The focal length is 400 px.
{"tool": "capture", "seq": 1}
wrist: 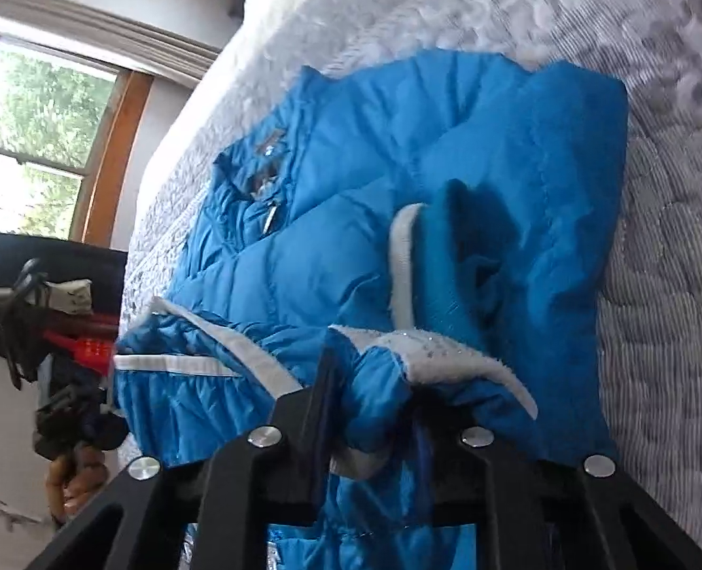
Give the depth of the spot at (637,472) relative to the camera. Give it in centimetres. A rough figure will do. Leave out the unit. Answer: 10
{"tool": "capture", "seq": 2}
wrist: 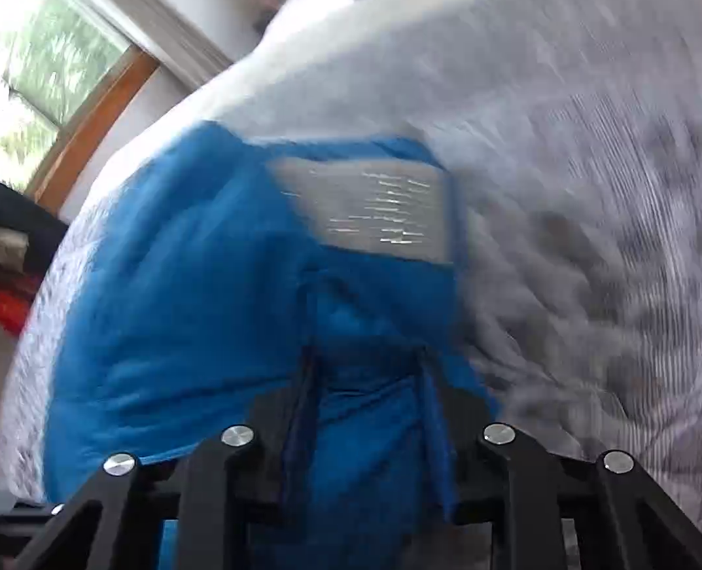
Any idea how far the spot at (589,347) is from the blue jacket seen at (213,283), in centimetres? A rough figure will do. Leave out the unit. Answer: 13
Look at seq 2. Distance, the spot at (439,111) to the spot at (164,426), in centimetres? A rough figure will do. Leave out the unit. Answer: 22
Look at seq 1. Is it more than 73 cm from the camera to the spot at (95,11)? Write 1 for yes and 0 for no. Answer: 1
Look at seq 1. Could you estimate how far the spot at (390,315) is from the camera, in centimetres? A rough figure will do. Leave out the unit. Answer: 15
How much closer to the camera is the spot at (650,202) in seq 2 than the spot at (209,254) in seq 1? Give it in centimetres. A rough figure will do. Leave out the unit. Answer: 24
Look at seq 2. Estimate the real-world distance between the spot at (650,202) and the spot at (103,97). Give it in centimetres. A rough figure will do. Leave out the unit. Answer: 221
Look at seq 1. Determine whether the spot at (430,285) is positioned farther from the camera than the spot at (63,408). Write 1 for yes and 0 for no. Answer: 0
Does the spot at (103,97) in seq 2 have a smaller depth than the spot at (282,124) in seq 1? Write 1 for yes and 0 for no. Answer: 0
